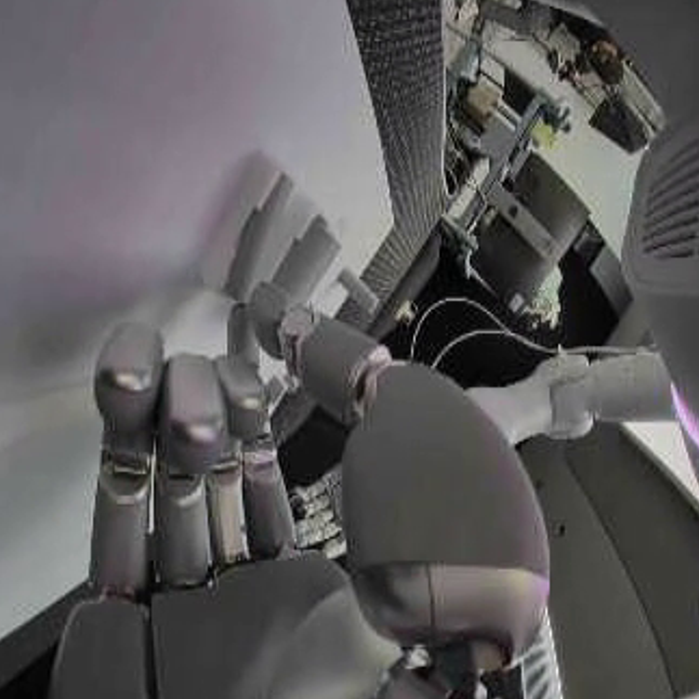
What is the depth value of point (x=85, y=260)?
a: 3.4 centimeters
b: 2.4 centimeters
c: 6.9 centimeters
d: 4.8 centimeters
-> c
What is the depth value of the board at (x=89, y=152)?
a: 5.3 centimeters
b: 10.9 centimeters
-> a
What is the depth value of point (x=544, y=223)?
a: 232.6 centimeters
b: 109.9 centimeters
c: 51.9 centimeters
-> b
